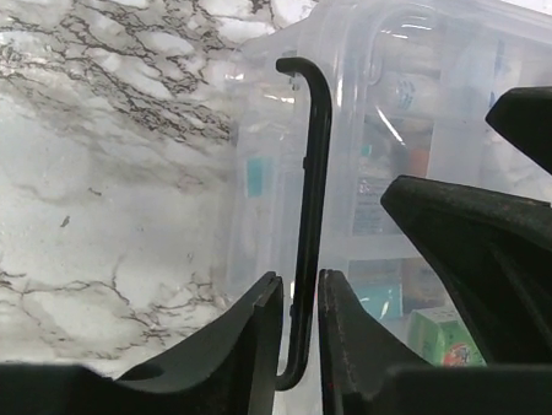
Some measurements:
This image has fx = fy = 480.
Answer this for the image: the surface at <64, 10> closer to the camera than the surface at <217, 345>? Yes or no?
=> No.
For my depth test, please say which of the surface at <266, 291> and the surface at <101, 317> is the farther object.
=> surface at <101, 317>
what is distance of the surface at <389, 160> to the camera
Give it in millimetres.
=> 150
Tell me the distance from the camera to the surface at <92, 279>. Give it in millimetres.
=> 253
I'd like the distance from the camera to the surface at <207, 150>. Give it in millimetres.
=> 263
